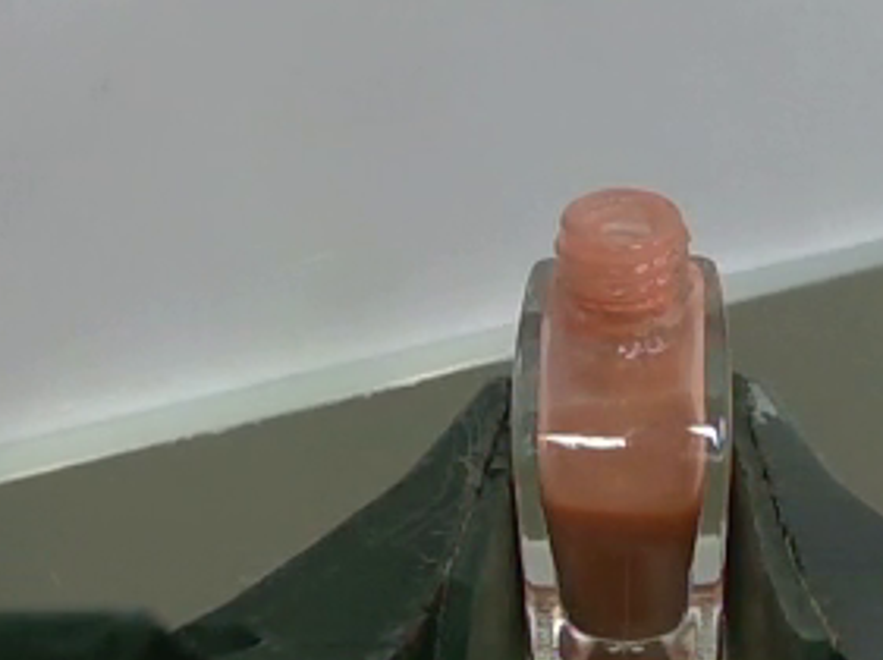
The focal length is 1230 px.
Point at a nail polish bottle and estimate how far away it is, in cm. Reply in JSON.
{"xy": [620, 372], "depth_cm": 11.4}
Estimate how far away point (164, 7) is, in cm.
50.9
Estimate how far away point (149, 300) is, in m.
0.605
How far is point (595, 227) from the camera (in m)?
0.116
